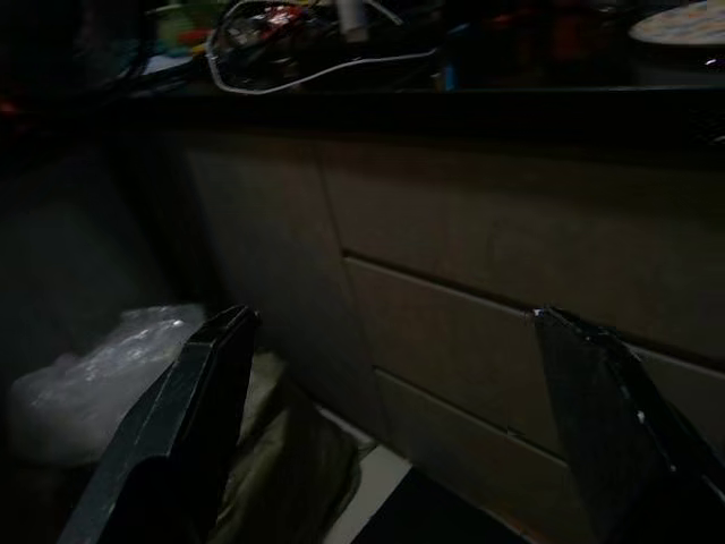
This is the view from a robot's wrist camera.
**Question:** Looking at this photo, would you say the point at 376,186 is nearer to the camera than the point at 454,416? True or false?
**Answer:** True

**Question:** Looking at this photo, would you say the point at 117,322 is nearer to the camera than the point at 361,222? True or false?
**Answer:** False

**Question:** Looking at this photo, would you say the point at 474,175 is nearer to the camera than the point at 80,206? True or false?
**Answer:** True

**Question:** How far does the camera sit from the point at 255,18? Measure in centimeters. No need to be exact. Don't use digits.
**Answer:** Eighty-six centimetres

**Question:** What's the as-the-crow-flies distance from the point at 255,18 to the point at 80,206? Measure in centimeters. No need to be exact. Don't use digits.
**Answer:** Forty-eight centimetres

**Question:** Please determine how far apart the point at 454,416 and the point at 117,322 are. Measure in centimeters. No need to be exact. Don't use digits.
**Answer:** Seventy centimetres

